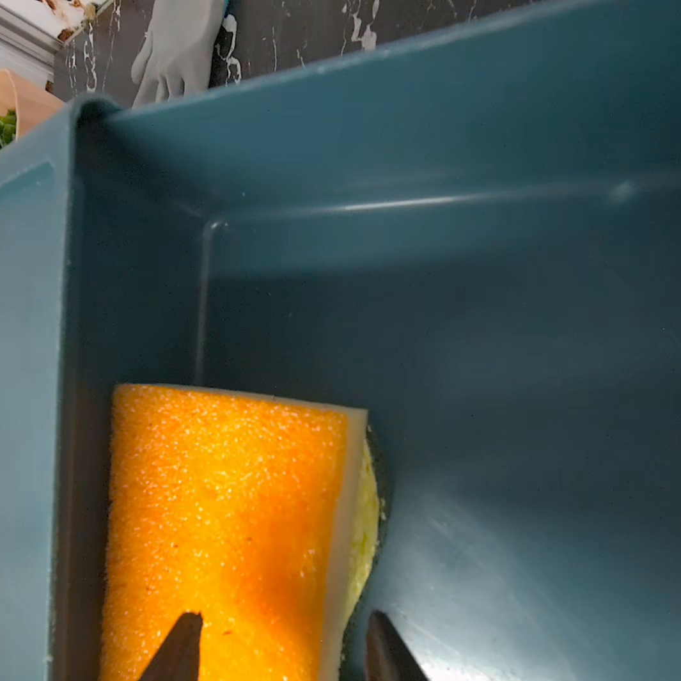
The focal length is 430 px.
whats the distance gripper tips -> the sponge at (218,530)
[A] 2.6 centimetres [B] 5.7 centimetres

A

